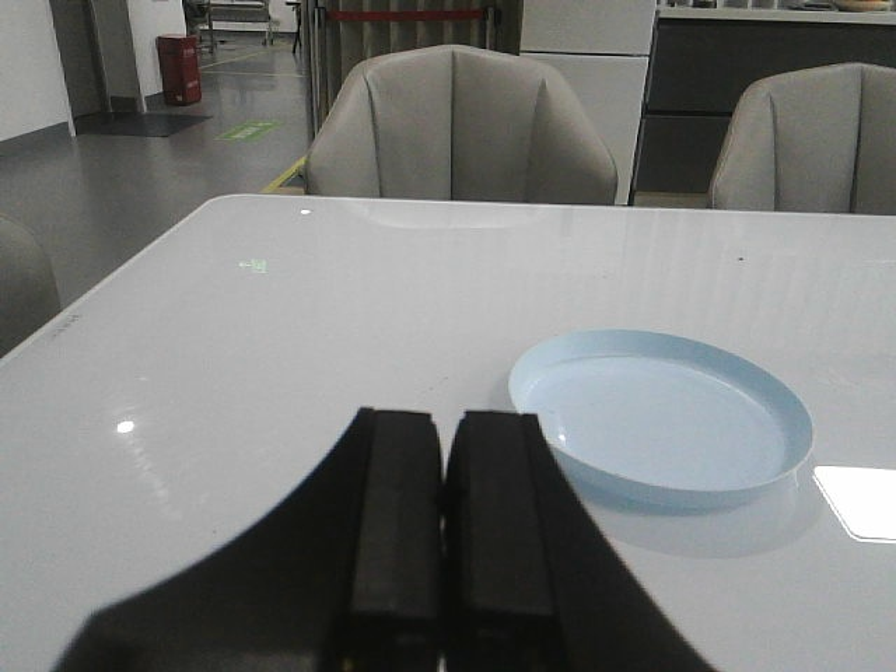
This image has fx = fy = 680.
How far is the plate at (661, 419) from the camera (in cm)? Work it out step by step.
Physical span ≈ 18.4 cm
Opposite edges: (510, 381), (807, 455)
Apparent span = √((807 - 510)² + (455 - 381)²) = 306 px
Depth = focal length × physical span / apparent span = 680 × 18.4 / 306 = 40.9 cm
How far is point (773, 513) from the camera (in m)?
0.373
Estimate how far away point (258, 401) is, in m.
0.464
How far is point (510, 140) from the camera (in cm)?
111.0
